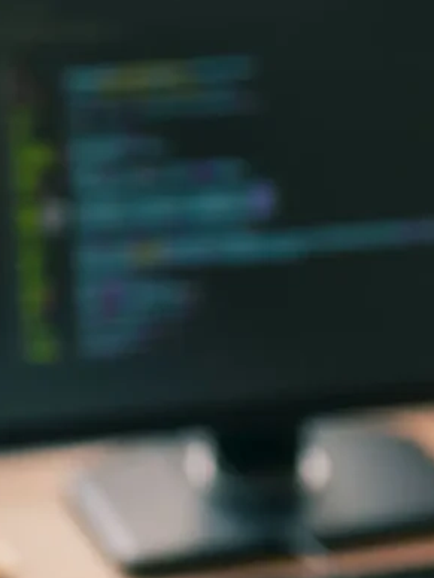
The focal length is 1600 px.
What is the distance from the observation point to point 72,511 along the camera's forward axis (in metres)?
1.33

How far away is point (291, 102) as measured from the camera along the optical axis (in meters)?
1.23

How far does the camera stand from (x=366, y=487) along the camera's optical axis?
1.36 metres

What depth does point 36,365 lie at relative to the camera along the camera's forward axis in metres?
1.23

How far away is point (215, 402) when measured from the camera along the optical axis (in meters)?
1.28

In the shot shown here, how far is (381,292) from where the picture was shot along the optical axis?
4.26 feet

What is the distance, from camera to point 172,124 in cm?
121

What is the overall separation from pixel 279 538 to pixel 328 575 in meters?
0.06

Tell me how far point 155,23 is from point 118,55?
0.12 ft

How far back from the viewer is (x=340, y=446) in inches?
56.3

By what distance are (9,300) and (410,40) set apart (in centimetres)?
37

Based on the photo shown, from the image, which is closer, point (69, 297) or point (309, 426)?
point (69, 297)

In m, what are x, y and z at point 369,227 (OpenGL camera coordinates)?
(0.12, 0.05, -1.28)

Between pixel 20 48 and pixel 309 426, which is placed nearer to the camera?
pixel 20 48

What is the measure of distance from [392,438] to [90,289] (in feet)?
1.22

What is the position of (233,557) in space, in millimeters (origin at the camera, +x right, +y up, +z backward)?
(13, -213, -1263)

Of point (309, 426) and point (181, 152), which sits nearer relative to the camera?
point (181, 152)

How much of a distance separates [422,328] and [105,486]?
0.97 feet

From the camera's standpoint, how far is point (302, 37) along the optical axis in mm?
1225

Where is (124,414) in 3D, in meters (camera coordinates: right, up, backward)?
(-0.07, -0.10, -1.25)

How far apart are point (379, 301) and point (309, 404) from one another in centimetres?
10
